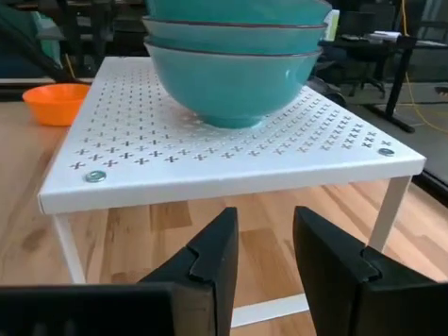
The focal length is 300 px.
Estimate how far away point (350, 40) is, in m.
2.470
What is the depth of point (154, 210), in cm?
35.2
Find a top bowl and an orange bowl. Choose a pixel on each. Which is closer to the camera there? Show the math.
Top bowl: at (249, 9), depth ≈ 15.2 cm
Orange bowl: at (58, 93), depth ≈ 58.8 cm
Compare the depths: 15.2 < 58.8
Answer: top bowl
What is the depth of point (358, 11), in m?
2.642
